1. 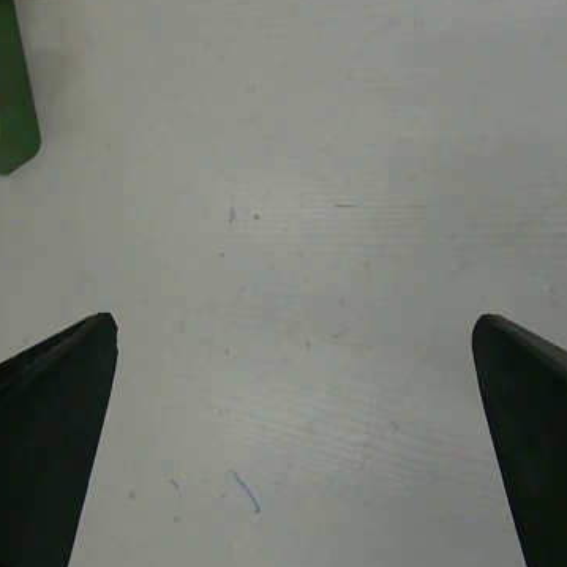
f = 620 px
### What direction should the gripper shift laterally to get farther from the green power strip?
Right

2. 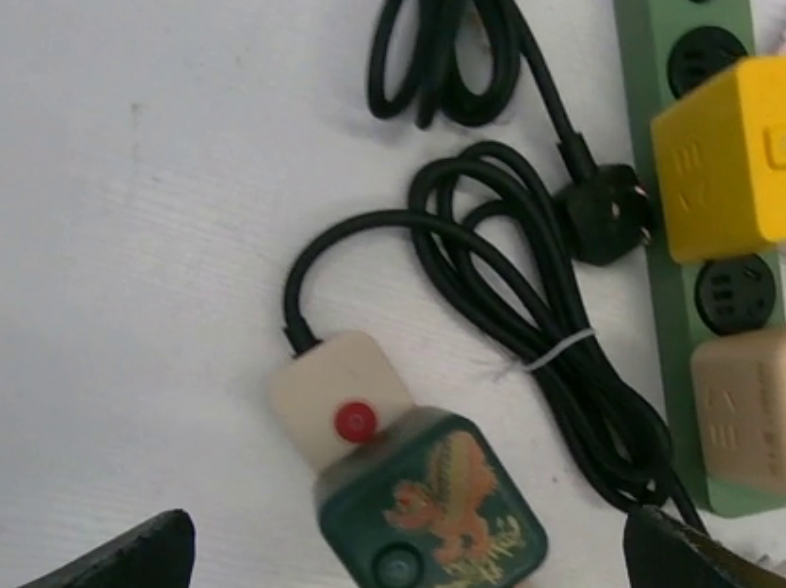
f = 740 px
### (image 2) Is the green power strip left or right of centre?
Right

